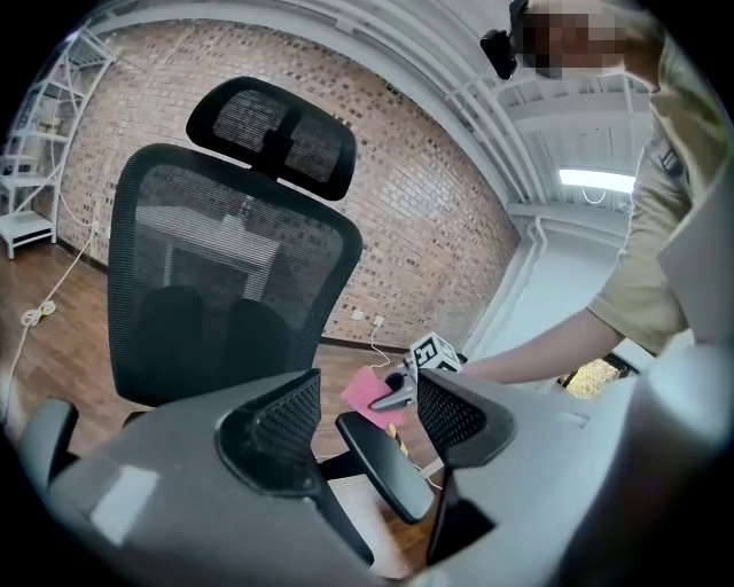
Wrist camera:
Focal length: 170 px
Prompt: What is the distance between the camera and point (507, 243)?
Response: 7.2 ft

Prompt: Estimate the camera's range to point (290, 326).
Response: 1.1 ft

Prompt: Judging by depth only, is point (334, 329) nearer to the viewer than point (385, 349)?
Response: yes

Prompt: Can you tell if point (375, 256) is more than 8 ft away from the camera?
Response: no

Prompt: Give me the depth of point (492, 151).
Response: 4.2 ft

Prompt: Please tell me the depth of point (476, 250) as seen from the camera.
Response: 6.4 ft

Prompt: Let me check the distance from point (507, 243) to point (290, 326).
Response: 9.9 ft

